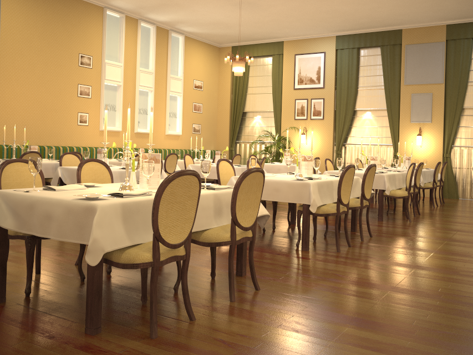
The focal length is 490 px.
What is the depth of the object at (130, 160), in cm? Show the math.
Edge pixels: (128, 140), (129, 190)
True size ≈ 38.7 cm
Size in pixels = √((129 - 128)² + (190 - 140)²) = 50 px
Distance = focal length × true size / size in pixels = 490 × 38.7 / 50 = 379.3 cm
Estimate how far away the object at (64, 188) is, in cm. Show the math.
Edge pixels: (42, 189), (85, 186)
True size ≈ 30.6 cm
Size in pixels = √((85 - 42)² + (189 - 186)²) = 43 px
Distance = focal length × true size / size in pixels = 490 × 30.6 / 43 = 348.7 cm
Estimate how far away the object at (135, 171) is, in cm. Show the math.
Edge pixels: (138, 155), (134, 188)
True size ≈ 27.5 cm
Size in pixels = √((138 - 134)² + (188 - 155)²) = 33 px
Distance = focal length × true size / size in pixels = 490 × 27.5 / 33 = 408.3 cm
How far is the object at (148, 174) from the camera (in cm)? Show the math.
Edge pixels: (148, 159), (148, 189)
True size ≈ 21.0 cm
Size in pixels = 189 - 159 = 30 px
Distance = focal length × true size / size in pixels = 490 × 21.0 / 30 = 343.0 cm
